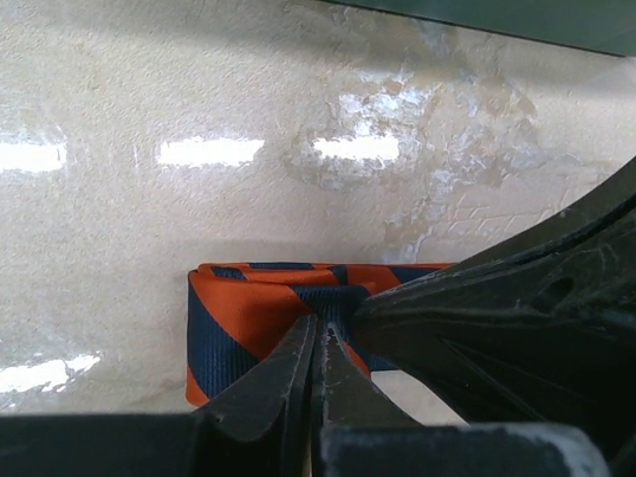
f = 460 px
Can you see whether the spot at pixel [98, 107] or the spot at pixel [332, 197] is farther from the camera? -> the spot at pixel [332, 197]
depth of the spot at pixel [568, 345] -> 9.0 cm
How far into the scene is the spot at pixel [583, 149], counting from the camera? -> 22.8 cm
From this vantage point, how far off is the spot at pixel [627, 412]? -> 9.2 cm
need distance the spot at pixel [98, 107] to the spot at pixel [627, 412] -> 17.7 cm
